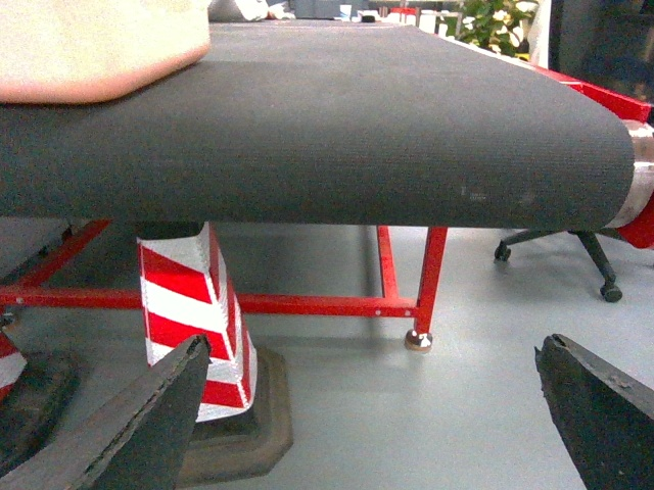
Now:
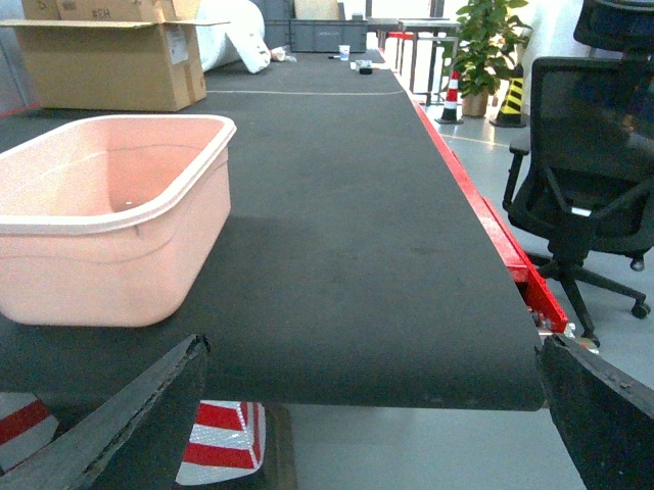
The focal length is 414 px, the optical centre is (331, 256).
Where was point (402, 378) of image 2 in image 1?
[431, 153]
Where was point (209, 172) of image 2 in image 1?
out of view
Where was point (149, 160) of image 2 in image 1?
out of view
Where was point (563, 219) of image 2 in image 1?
hidden
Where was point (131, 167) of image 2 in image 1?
out of view
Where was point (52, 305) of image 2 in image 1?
out of view
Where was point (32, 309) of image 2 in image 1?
out of view
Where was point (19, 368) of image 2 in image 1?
out of view
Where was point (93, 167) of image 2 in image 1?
out of view
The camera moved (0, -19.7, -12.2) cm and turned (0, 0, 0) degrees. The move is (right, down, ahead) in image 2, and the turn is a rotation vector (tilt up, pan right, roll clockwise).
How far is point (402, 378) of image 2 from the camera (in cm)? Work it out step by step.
In image 1: (431, 153)
Lens distortion: small
With the camera's turn undone = (431, 153) rotated by (0, 0, 0) degrees = (431, 153)
Parallax in y = 153 - 378 = -225 px
Pixels from centre = 153 - 256 = -103 px
Depth = (focal length * move down - pixels from centre * move ahead) / parallax = (414 * (-19.7) - (-103) * (-12.2)) / (-225) = (-8155.8 - 1256.6) / (-225) = -9412.4 / (-225) = 41.8 cm
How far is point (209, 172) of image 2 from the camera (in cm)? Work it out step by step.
In image 1: out of view, so can't triangulate
Depth by eye ~ 49.5 cm
